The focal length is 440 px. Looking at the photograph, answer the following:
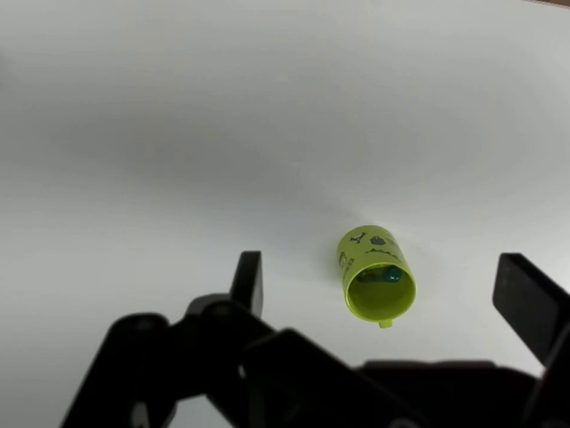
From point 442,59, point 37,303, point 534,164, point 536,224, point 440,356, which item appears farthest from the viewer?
point 440,356

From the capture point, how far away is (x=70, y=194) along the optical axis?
1.830 feet

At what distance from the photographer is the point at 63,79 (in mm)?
497

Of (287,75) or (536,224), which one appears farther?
(536,224)

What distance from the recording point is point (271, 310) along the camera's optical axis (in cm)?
63.9

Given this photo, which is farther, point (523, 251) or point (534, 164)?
point (523, 251)

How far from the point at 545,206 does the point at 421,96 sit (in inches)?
9.17

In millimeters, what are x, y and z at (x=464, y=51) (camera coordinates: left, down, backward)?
(-200, -182, -481)

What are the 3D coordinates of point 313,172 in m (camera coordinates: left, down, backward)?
(-0.036, -0.052, -0.545)

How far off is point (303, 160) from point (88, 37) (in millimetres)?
271

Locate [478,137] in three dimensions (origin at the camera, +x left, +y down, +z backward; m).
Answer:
(-0.236, -0.094, -0.524)

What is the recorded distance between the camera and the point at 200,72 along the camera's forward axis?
49.3 centimetres

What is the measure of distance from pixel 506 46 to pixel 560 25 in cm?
5.9

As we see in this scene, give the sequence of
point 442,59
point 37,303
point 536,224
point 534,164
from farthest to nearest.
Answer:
point 37,303 > point 536,224 > point 534,164 > point 442,59

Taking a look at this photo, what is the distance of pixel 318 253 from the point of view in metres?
0.60

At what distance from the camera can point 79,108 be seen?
0.51 metres

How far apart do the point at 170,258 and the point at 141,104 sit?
207 mm

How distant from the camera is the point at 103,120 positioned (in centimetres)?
51.8

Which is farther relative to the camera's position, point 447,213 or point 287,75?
point 447,213

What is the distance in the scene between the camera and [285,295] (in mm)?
626

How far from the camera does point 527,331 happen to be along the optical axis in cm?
13.6

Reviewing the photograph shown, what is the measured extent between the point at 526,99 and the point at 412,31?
16.1 cm

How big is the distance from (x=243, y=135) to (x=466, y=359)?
0.50 meters
